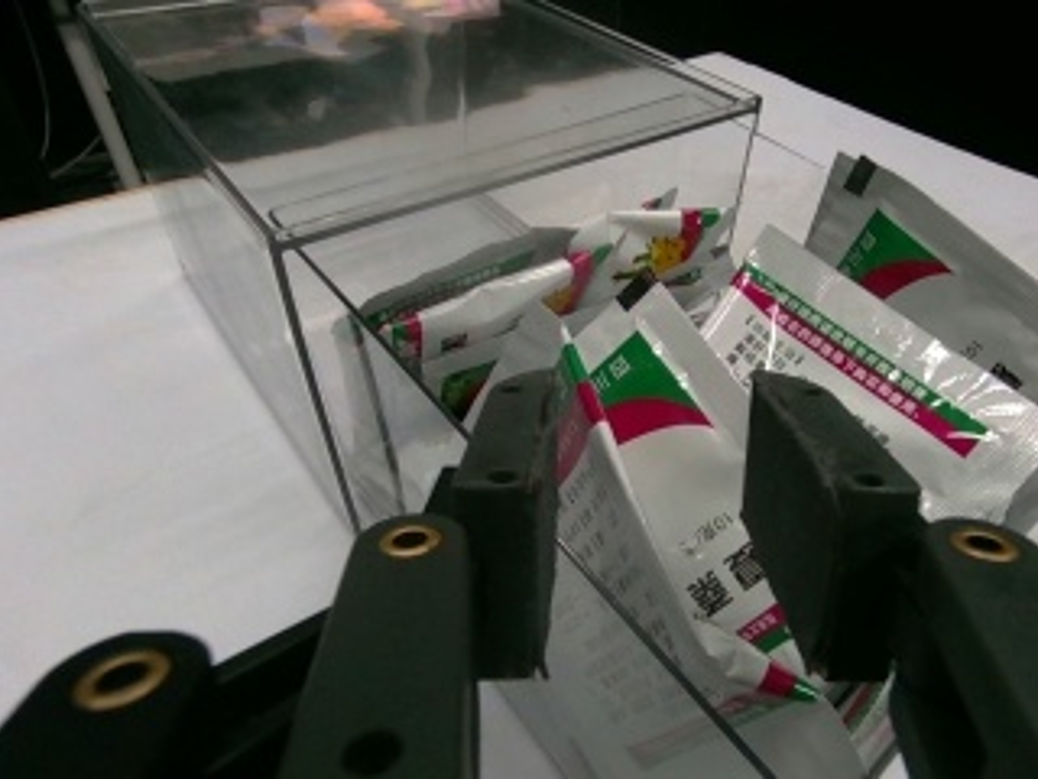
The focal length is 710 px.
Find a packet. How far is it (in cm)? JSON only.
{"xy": [796, 322], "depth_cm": 14.9}
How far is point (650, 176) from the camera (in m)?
0.214
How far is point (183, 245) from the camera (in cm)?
27.6
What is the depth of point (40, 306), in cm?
29.8
